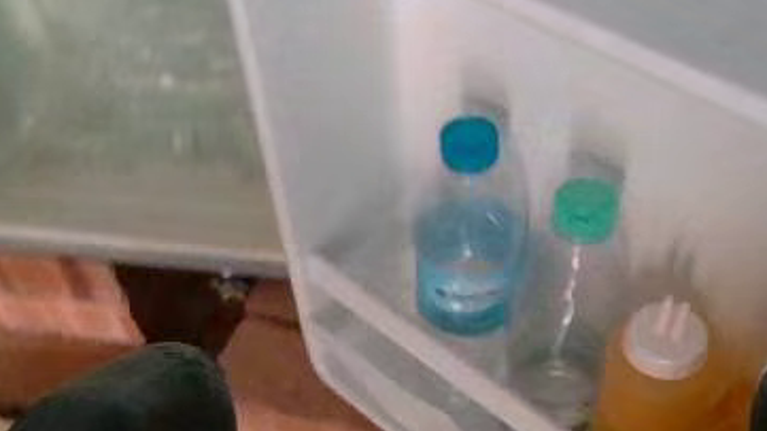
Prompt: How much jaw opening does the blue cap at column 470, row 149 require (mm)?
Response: 28 millimetres

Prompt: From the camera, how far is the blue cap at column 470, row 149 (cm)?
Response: 41.6 centimetres

